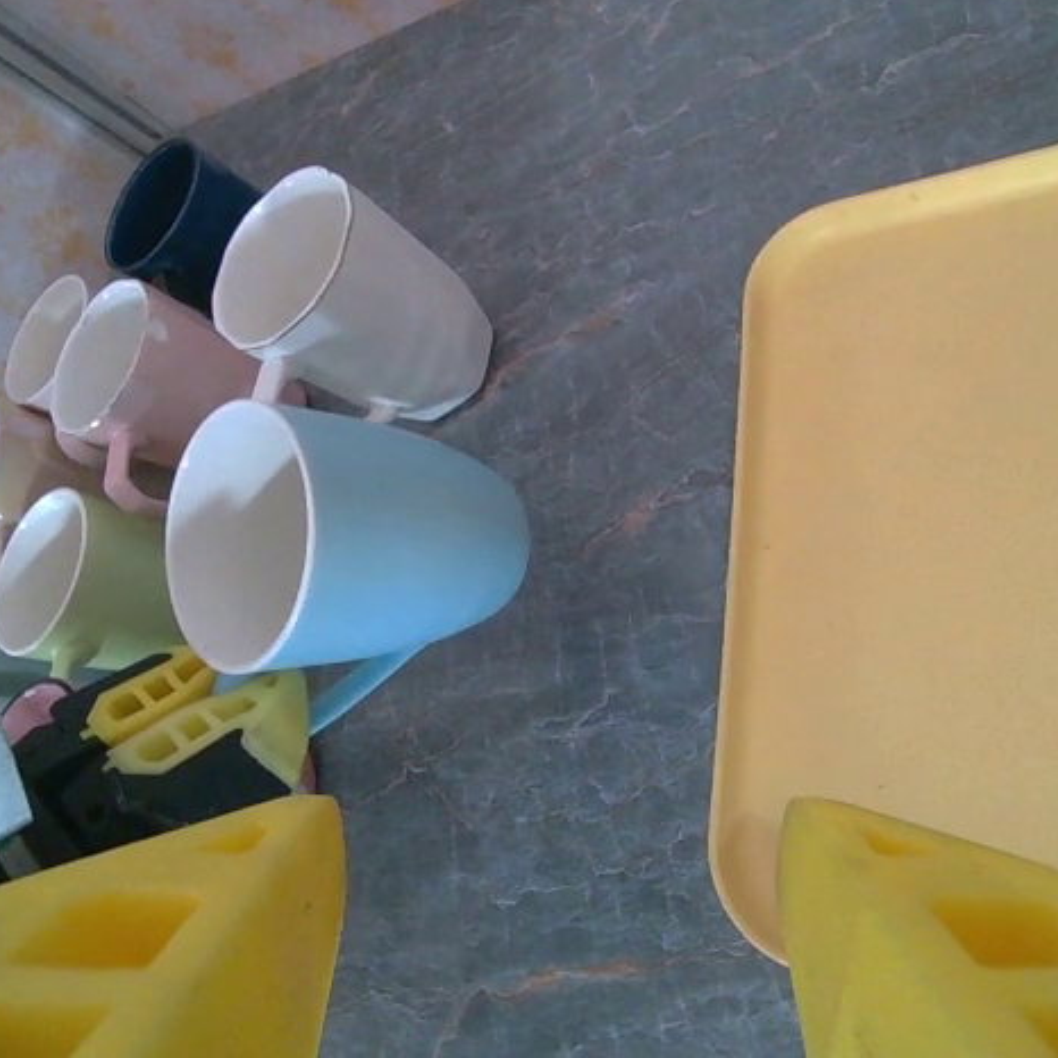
Input: How wide does the pale blue cup @ (332, 536) measure? Report lengths in inches. No need to be exact.
Output: approx. 4 in
Input: Is the blue mug @ (180, 207) or the yellow tray the nearer one?
Output: the yellow tray
Input: What depth does the camera see the pale blue cup @ (332, 536) at? Report lengths in inches. No need to be exact.
Output: approx. 10 in
